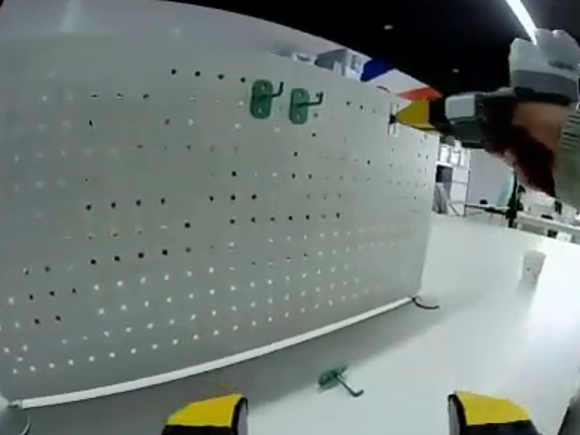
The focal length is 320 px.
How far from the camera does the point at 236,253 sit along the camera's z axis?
0.352m

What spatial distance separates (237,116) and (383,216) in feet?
0.919

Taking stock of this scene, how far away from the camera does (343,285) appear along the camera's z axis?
458mm

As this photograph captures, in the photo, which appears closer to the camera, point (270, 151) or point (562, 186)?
point (562, 186)

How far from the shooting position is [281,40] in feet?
9.735

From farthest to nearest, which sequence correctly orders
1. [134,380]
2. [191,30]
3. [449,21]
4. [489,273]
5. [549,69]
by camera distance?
1. [449,21]
2. [191,30]
3. [489,273]
4. [134,380]
5. [549,69]

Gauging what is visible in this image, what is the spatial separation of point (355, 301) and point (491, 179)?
5.074 metres

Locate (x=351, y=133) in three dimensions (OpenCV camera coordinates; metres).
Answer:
(0.080, -0.115, 0.413)

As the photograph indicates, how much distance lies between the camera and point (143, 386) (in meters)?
0.299

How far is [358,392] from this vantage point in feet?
1.009

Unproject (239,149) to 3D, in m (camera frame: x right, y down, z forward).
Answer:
(-0.056, -0.073, 0.332)

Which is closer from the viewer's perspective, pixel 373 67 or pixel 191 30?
pixel 191 30

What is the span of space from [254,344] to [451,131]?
336 millimetres

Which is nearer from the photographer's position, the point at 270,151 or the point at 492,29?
the point at 270,151

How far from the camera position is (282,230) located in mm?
381

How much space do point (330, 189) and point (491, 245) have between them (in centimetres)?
108.0

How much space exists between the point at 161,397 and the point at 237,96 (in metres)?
0.333

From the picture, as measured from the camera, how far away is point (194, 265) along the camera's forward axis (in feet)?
1.064

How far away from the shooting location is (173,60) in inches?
10.71

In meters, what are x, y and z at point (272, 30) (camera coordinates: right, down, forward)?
(-0.266, -1.948, 2.889)

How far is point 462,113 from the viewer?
22.6 cm

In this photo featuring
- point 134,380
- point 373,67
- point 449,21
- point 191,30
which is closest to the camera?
point 134,380

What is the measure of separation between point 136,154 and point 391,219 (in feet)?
1.270
